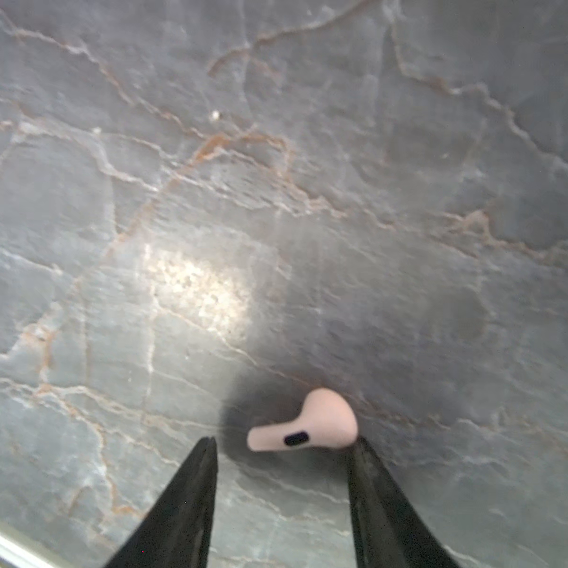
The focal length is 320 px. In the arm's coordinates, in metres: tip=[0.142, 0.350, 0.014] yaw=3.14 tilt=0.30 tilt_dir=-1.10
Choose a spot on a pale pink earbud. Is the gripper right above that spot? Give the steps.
Pale pink earbud: at (325, 427)
Spot straight below the gripper: (281, 453)
Gap right in the picture ≈ 0.013 m
Gap up in the picture ≈ 0.011 m
Picture right, in the arm's axes = (cos(yaw), sin(yaw)) = (cos(3.14), sin(3.14)) = (-1.000, 0.002)
Picture up, in the arm's axes = (-sin(yaw), cos(yaw)) = (-0.002, -1.000)
Move = gap right × picture right + gap up × picture up = 0.013 × (-1.000, 0.002) + 0.011 × (-0.002, -1.000) = (-0.013, -0.011) m
Goal = tip + move = (0.142, 0.350) + (-0.013, -0.011) = (0.129, 0.339) m
Distance to move = √((-0.013)² + (-0.011)²) = 0.017 m
Lined up (within 0.02 m)? 0.017 < 0.02, so yes
